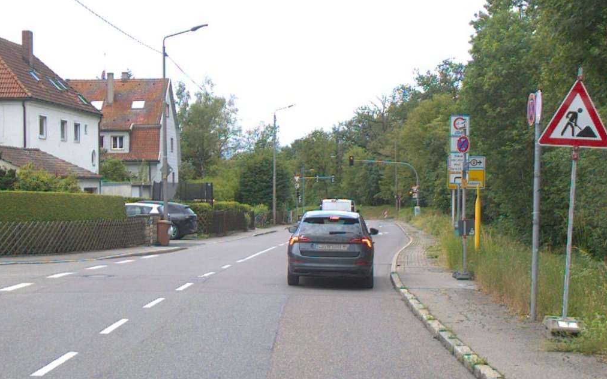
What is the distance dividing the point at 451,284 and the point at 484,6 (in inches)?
1553

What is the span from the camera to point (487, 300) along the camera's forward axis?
15559mm

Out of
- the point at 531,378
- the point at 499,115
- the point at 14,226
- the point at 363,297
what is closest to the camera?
the point at 531,378

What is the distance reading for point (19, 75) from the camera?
5310 cm

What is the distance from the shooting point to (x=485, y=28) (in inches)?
1884

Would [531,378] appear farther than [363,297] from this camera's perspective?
No

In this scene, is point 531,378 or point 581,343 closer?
point 531,378

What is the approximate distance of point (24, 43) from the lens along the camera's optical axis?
57.8m

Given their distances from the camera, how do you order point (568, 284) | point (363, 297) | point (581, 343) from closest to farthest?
point (581, 343) < point (568, 284) < point (363, 297)

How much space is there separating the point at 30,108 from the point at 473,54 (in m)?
23.2

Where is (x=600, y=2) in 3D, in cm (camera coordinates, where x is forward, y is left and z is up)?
(1653, -498, 301)

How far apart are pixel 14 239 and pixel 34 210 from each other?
127cm

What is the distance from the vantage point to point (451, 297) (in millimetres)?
16135

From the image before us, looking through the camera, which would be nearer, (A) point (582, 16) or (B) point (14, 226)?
(A) point (582, 16)

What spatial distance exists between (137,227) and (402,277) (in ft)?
51.7

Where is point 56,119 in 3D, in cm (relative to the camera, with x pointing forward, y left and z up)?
(5539, 1425, 385)

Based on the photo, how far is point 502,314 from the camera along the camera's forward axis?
13658 mm

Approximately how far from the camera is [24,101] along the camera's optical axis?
5113 cm

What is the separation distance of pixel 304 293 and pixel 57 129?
40909 millimetres

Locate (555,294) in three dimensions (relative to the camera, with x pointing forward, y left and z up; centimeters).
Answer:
(1263, -326, -129)

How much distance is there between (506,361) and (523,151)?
1465 inches

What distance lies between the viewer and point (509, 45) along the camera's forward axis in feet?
143

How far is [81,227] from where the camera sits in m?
30.5
